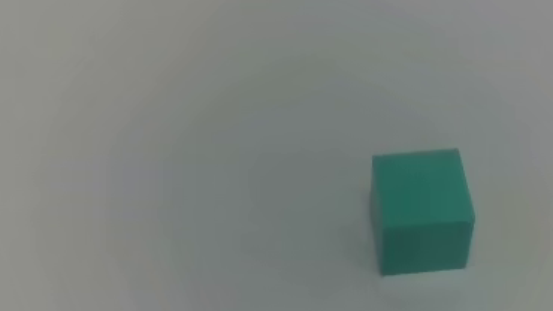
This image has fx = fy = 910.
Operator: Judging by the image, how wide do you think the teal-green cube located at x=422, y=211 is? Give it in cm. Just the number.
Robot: 4.5
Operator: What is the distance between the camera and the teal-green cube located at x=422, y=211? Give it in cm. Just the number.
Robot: 39.5
